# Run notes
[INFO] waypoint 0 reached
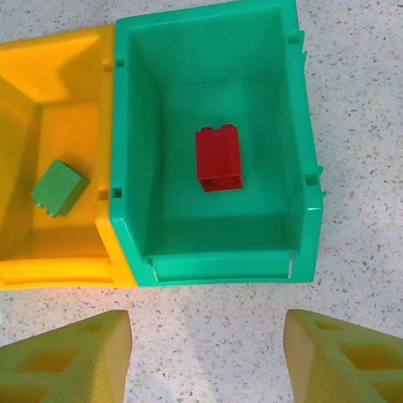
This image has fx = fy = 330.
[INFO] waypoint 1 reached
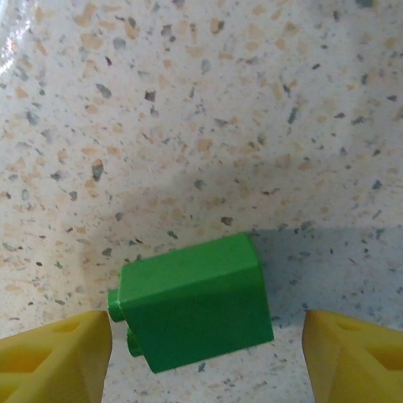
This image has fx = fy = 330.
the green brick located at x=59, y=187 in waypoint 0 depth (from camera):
27.5 cm
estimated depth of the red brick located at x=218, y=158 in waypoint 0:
23.7 cm
